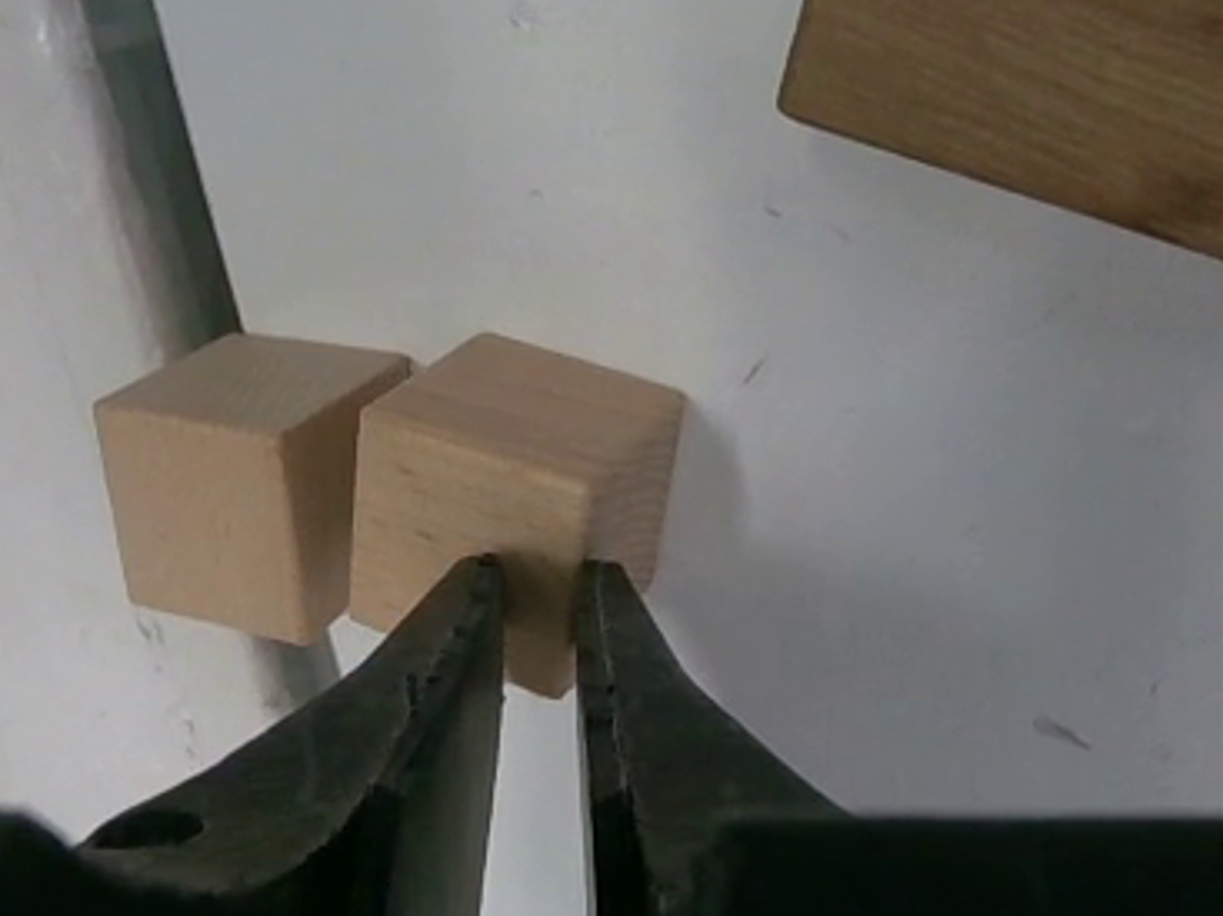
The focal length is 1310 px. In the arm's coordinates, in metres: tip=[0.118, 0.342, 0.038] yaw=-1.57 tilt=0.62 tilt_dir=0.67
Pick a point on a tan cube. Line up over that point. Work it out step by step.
Tan cube: pixel (528, 451)
Spot straight below the gripper: (539, 588)
Error right in the image: about -0.003 m
Error up in the image: about 0.015 m
Image right, in the arm's axes = (cos(yaw), sin(yaw)) = (cos(-1.57), sin(-1.57)) = (0.001, -1.000)
Image up, in the arm's axes = (-sin(yaw), cos(yaw)) = (1.000, 0.001)
Move = error right * image right + error up * image up = -0.003 * (0.001, -1.000) + 0.015 * (1.000, 0.001) = (0.015, 0.003) m
Target = tip + move = (0.118, 0.342) + (0.015, 0.003) = (0.133, 0.345) m
Length of the move = sqrt(0.015^2 + 0.003^2) = 0.015 m
Lined up already (within 0.02 m)? 0.015 < 0.02, so yes
